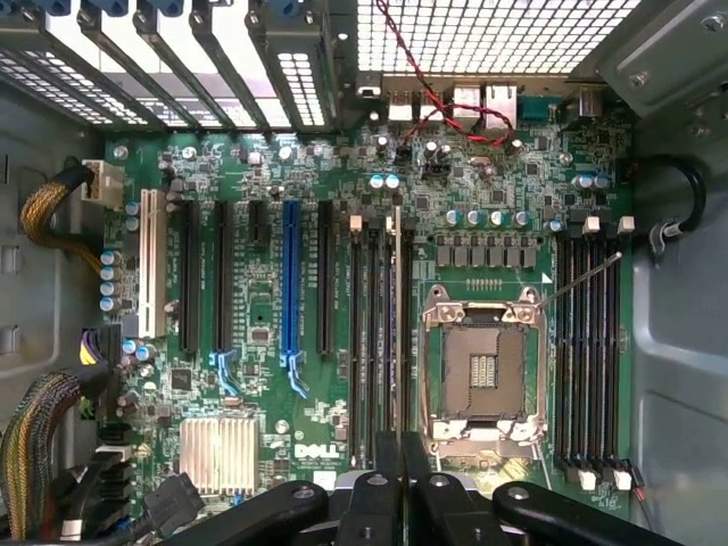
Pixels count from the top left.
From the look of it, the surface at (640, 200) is 26.5 cm from the camera.
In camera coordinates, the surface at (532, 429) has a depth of 26.9 cm.
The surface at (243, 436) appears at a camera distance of 26.5 cm.
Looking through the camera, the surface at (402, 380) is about 26.8 cm away.
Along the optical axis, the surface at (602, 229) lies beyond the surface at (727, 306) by 4.8 cm.
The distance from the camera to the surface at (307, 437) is 27.1 cm.
